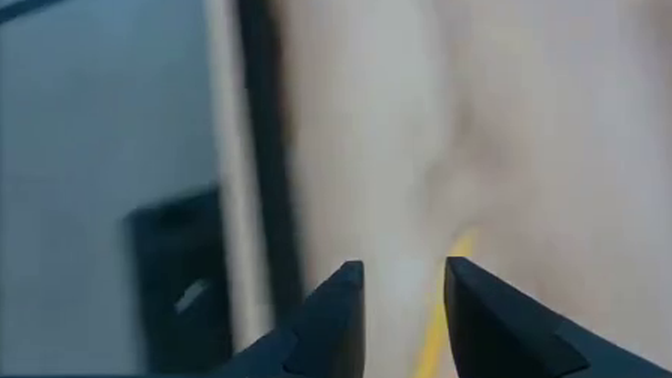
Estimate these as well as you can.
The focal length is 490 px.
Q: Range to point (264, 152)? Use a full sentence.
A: The camera depth at point (264, 152) is 28.5cm.
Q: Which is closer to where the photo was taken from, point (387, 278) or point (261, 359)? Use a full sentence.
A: Comparing how far point (387, 278) and point (261, 359) are from the camera, the nearer is point (261, 359).
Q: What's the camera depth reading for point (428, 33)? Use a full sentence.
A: Along the camera's viewing axis, point (428, 33) is 28.0cm out.
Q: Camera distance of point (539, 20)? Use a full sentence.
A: Looking through the camera, point (539, 20) is about 25.8cm away.
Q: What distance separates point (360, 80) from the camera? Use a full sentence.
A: The z-distance from the camera to point (360, 80) is 28.9cm.
